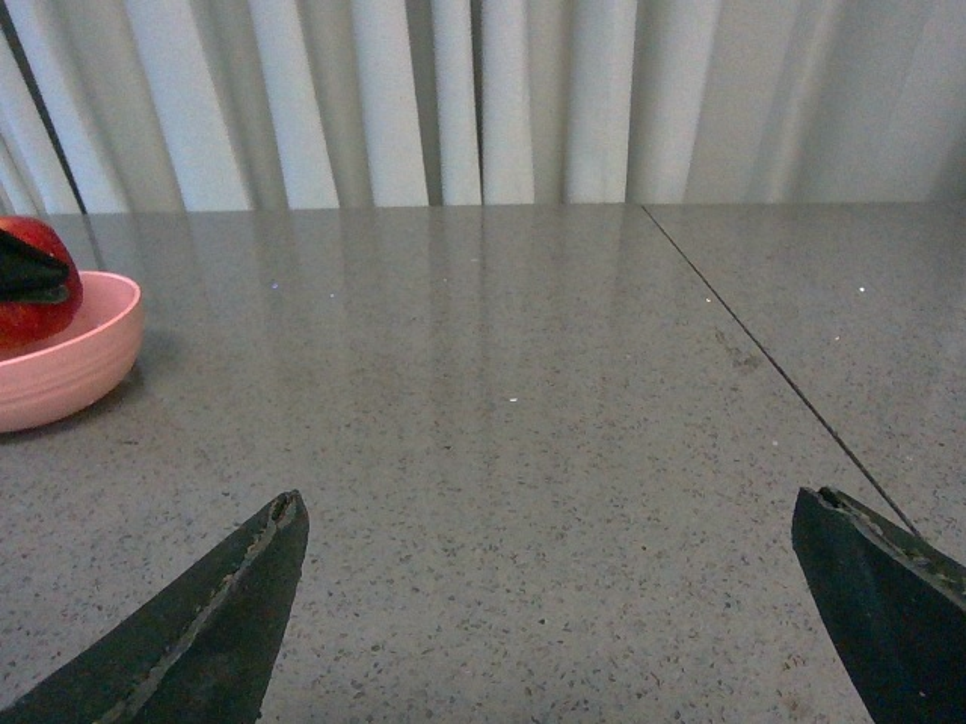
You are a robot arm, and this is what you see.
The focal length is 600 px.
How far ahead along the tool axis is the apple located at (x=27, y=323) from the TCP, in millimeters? 208 mm along the approach axis.
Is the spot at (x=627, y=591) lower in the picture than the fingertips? Yes.
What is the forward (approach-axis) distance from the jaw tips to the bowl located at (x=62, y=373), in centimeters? 18.9 cm along the approach axis.
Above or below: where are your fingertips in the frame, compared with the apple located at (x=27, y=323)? The fingertips appear below the apple located at (x=27, y=323) in the frame.
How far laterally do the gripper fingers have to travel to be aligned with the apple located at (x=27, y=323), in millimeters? Around 250 mm to the left.
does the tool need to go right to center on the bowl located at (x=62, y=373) no
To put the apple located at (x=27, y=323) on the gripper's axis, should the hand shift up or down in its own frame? It's down.
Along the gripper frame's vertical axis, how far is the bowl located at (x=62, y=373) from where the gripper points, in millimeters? Move 86 mm down.
